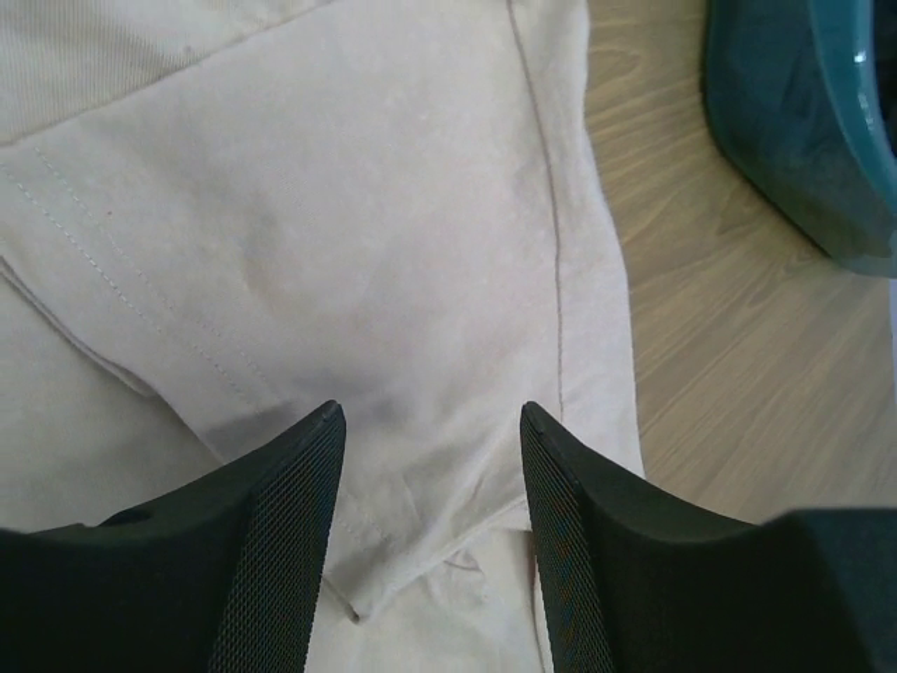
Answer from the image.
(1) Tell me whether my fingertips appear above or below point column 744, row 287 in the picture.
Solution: Below.
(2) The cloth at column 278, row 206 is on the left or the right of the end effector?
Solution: Left.
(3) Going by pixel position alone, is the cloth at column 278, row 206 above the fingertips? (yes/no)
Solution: Yes.
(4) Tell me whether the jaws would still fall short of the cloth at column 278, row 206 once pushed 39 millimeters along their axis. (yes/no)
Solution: yes
